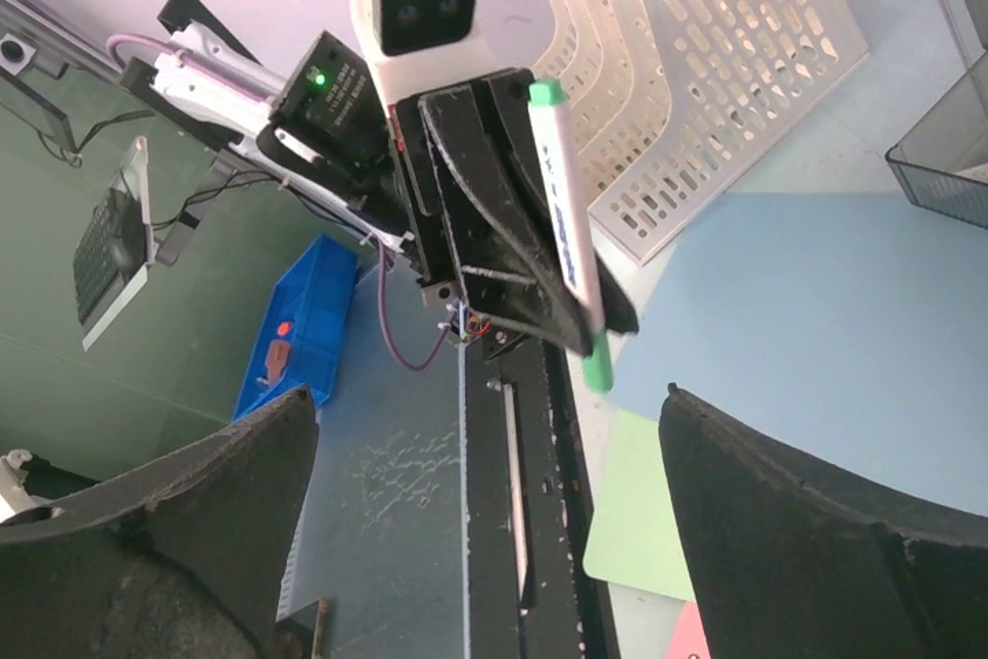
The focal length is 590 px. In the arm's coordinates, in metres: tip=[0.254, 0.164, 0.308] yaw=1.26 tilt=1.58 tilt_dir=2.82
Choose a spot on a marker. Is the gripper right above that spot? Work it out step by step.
Marker: pixel (567, 221)
Going straight down, the gripper lands at: (872, 611)
Error right in the image ≈ 0.015 m, after correcting for the viewing angle (in raw pixels, the point is left of the landing spot)
Error up in the image ≈ 0.075 m
Image right, in the arm's axes = (cos(yaw), sin(yaw)) = (cos(1.26), sin(1.26)) = (0.306, 0.952)
Image up, in the arm's axes = (-sin(yaw), cos(yaw)) = (-0.952, 0.306)
Move = error right × image right + error up × image up = 0.015 × (0.306, 0.952) + 0.075 × (-0.952, 0.306) = (-0.067, 0.037) m
Goal = tip + move = (0.254, 0.164) + (-0.067, 0.037) = (0.187, 0.201) m
Length of the move = √((-0.067)² + 0.037²) = 0.077 m
Lined up (within 0.02 m)? 0.077 ≥ 0.02, so no
